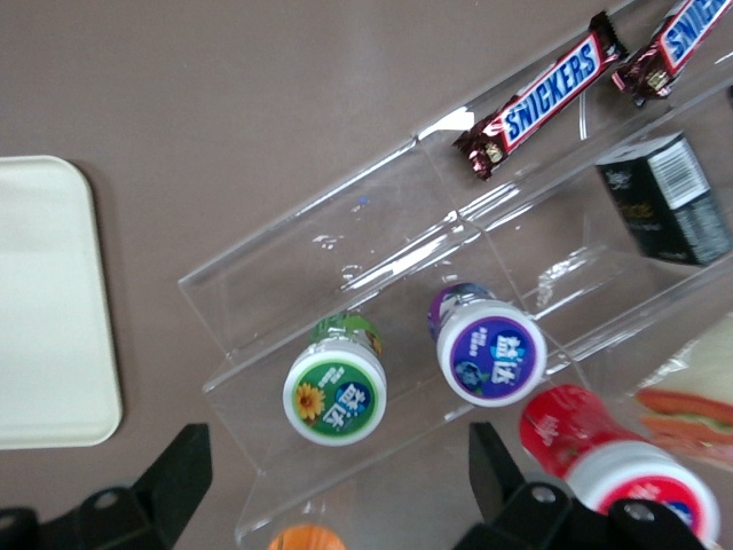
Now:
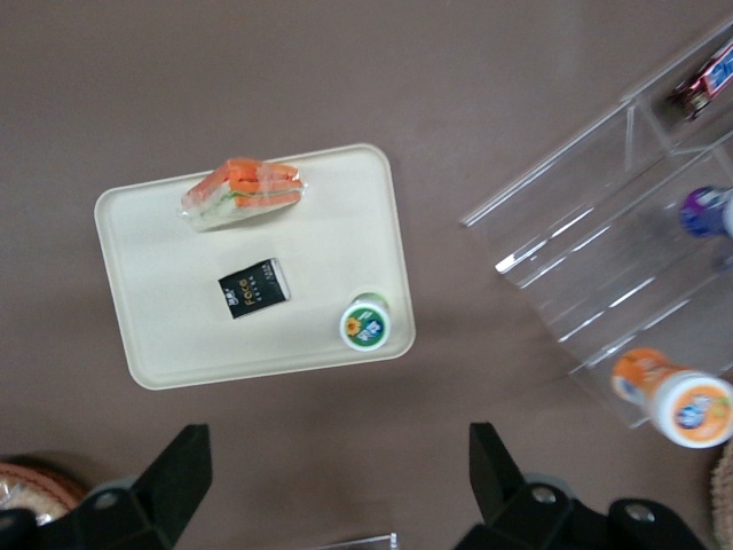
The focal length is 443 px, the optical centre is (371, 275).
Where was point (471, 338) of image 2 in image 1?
hidden
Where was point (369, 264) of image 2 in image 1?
[63, 317]
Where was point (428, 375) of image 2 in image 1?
[140, 467]
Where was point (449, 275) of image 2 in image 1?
[169, 343]
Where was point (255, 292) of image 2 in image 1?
out of view
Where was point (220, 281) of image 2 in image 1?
out of view
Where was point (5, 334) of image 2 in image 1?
out of view
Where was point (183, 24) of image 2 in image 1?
out of view
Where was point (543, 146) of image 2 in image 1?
[300, 186]
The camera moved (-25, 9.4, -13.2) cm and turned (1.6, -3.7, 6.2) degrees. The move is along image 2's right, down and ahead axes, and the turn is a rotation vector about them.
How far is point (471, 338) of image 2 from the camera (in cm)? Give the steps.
Same point in image 1: hidden, so can't triangulate
Depth ~ 55.7 cm
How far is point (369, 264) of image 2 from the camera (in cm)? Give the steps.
Same point in image 1: (63, 317)
Lens distortion: small
Without the rotation = (63, 317) rotated by (-1.6, 3.7, -6.2) degrees = (109, 358)
Shift in x = 109 - 369 = -260 px
Pixels from centre = 109 - 371 = -262 px
Depth = (focal length * move right - pixels from centre * move ahead) / shift = (443 * (-25) - (-262) * (-13.2)) / (-260) = (-11075 - 3458.4) / (-260) = -14533.4 / (-260) = 55.9 cm
